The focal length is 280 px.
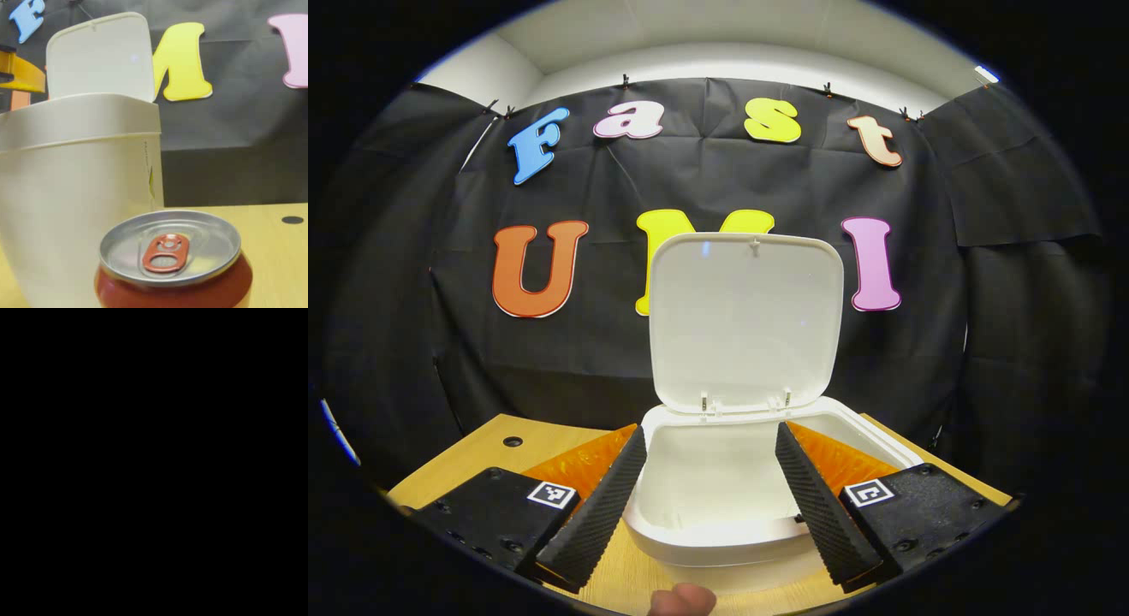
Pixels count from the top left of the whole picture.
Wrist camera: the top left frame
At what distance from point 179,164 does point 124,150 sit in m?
0.524

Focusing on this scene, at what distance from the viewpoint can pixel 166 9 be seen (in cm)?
78.4

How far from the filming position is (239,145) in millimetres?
711

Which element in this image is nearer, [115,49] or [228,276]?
[228,276]

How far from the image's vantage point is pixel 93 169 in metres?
0.240

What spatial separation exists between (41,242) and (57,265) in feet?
0.115

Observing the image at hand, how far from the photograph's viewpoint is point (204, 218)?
10.3 cm

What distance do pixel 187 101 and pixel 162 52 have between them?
0.208 m

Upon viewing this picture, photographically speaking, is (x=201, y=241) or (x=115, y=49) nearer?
(x=201, y=241)

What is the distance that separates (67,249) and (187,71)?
0.675 metres

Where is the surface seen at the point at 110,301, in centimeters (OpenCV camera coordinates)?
(-1.7, 5.8, 7.9)

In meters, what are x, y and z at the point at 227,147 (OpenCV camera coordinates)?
(0.205, -0.024, 0.721)

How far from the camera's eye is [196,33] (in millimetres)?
750

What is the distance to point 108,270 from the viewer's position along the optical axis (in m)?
0.082

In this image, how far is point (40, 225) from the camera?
25.3 centimetres

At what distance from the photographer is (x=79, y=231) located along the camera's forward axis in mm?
246

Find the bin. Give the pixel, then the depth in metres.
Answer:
(73,209), 0.243 metres

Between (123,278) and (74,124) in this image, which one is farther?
(74,124)
